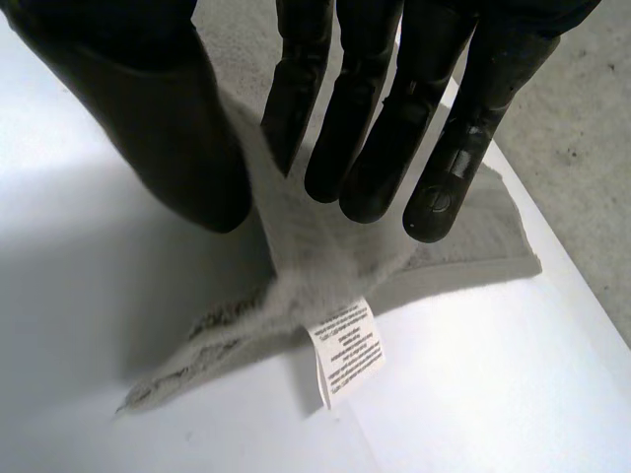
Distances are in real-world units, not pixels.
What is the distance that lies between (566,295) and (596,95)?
0.28 m

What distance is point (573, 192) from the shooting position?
21.98 inches

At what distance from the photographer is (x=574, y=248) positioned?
0.57 m

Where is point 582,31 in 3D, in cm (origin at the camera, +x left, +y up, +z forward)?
(-36.8, 27.6, 52.5)

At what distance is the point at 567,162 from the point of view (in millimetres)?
557

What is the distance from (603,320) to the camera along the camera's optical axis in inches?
20.58

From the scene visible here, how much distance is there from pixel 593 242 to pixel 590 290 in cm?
6.9

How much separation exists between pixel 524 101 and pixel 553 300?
318mm

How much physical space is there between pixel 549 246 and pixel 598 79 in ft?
0.78

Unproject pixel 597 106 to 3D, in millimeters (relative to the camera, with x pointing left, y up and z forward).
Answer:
(-391, 173, 525)

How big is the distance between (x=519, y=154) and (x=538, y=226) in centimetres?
12.5

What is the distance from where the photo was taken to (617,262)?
53.7cm

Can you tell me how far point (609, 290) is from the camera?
0.55 meters

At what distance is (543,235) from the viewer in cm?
53.6

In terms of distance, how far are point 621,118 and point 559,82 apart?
0.09 metres

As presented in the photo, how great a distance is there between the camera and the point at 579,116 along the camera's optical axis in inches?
21.25

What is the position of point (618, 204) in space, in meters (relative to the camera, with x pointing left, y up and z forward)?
(-0.420, 0.039, 0.526)

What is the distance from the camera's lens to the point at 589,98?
530 mm
